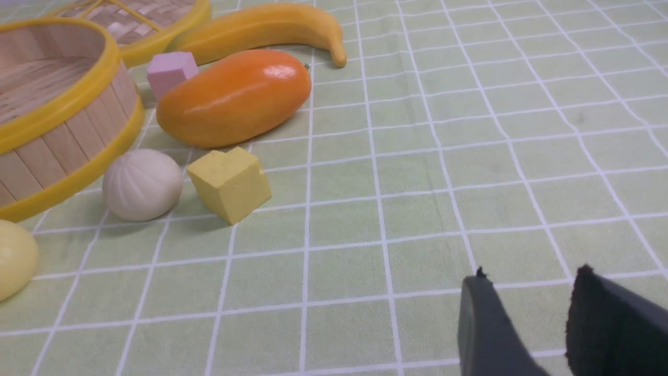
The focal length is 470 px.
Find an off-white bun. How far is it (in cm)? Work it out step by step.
Pixel: (142, 181)
Opposite edges: (142, 149), (142, 221)
Size in pixels = 221 - 149 = 72 px
True size ≈ 4.8 cm
Depth = focal length × true size / size in pixels = 470 × 4.8 / 72 = 31.3 cm
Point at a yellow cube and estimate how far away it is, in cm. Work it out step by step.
Pixel: (228, 176)
Opposite edges: (212, 151), (249, 213)
Size in pixels = √((249 - 212)² + (213 - 151)²) = 72 px
True size ≈ 4.7 cm
Depth = focal length × true size / size in pixels = 470 × 4.7 / 72 = 30.7 cm
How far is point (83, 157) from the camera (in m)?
0.351
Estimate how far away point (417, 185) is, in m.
0.316
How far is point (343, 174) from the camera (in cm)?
33.4
